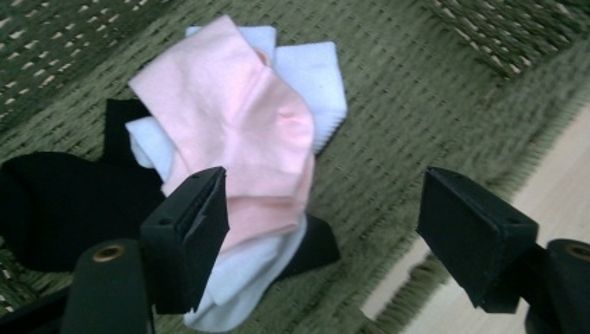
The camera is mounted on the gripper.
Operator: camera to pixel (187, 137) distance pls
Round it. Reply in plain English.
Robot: Its depth is about 0.19 m.
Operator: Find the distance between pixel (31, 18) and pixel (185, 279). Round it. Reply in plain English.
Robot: Straight line: 0.21 m.
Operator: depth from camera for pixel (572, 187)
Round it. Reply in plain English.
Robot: Somewhere near 0.26 m.
